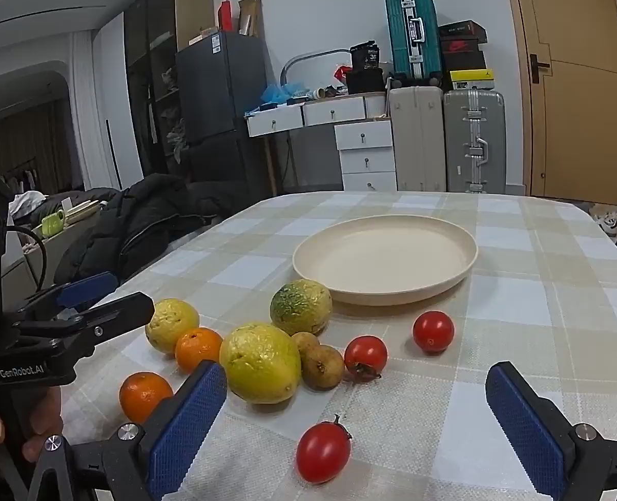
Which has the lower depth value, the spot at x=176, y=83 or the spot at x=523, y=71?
The spot at x=523, y=71
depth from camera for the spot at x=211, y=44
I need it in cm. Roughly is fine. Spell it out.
One hundred ninety-six centimetres
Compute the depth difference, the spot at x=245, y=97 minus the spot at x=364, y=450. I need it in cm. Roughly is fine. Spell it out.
Two hundred eight centimetres
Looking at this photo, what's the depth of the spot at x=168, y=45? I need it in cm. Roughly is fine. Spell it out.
Two hundred twenty-seven centimetres
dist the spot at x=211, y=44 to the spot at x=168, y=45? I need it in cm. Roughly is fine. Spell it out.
Seventy-four centimetres
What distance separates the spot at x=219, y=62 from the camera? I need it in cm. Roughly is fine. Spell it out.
Two hundred one centimetres
